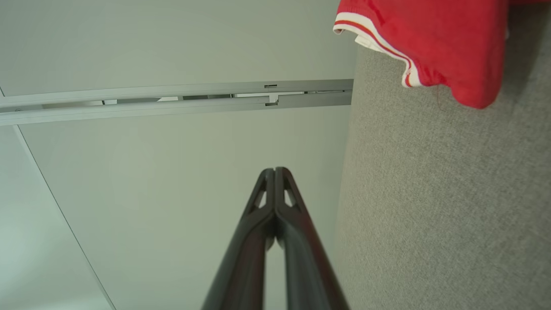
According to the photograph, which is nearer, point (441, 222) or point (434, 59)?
point (434, 59)

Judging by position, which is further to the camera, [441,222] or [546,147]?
[441,222]

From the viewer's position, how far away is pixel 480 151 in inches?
6.04

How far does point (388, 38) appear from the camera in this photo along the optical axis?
6.55 inches

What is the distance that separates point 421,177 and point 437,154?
0.087ft

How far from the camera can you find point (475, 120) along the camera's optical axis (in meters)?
0.155

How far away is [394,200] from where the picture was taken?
0.248 m

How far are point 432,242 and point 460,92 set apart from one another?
12.6 cm

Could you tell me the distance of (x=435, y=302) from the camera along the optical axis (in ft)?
0.646

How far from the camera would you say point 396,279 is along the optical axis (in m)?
0.249

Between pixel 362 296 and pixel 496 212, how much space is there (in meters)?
0.243

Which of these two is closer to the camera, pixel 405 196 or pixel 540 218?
pixel 540 218

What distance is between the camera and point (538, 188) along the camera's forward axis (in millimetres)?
123

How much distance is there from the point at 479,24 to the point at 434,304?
0.660 feet

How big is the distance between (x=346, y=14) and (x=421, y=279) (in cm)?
23.0

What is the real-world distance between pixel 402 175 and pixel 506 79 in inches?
4.50

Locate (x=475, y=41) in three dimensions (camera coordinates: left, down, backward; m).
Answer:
(-0.089, -0.050, -0.110)

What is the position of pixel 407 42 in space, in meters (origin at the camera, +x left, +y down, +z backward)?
(-0.079, -0.068, -0.151)

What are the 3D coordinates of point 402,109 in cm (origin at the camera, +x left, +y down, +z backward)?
(-11.4, -4.1, -22.7)

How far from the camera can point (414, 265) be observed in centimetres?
22.1

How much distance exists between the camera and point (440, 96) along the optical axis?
0.182 m
